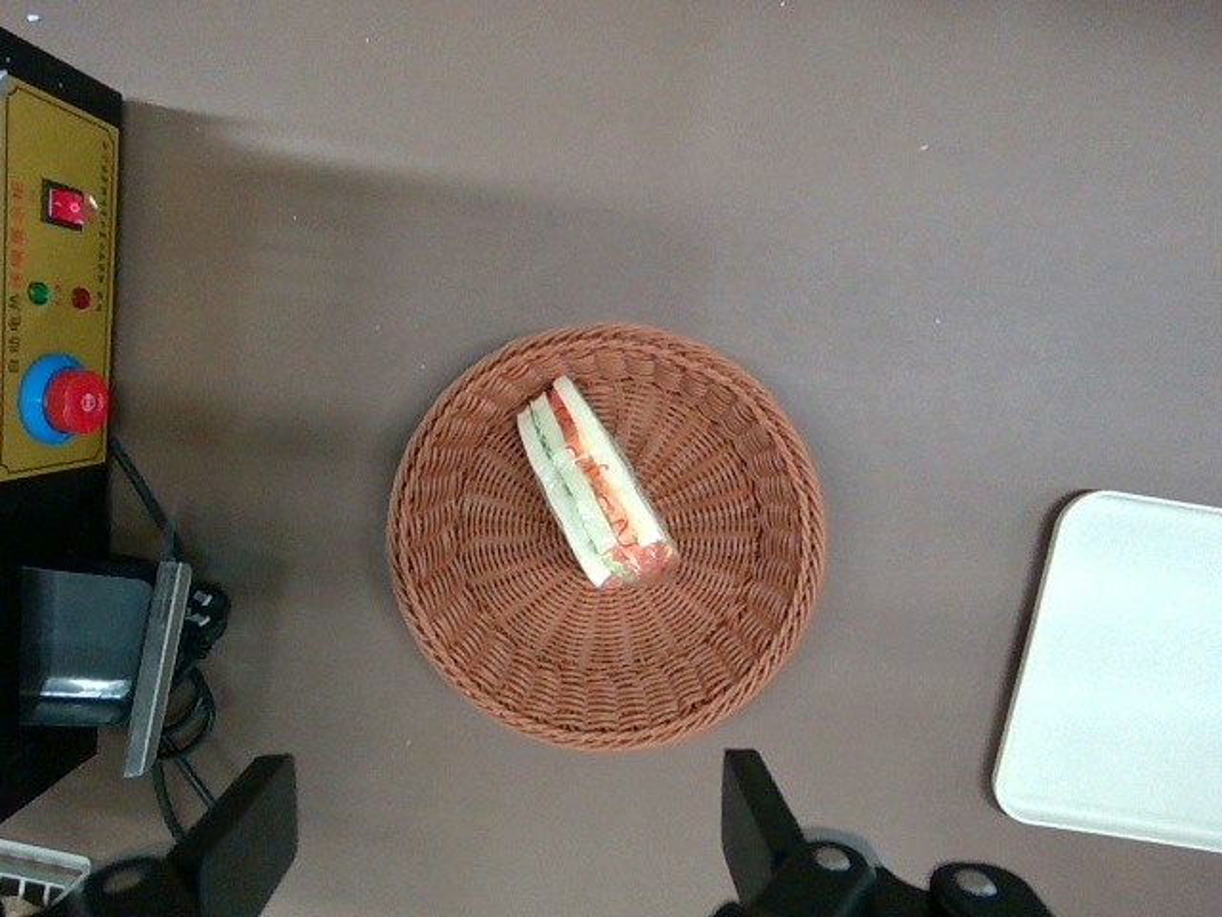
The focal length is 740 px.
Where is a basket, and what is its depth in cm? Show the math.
Pixel: (583, 667)
Edges: (388, 535), (823, 535)
Span in pixels = 823 − 388 = 435 px
Actual span ≈ 29.3 cm
Distance = focal length × actual span ÷ span in pixels = 740 × 29.3 ÷ 435 = 49.8 cm
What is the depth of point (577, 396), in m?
0.487
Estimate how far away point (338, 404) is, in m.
0.542
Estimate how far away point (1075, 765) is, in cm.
56.9
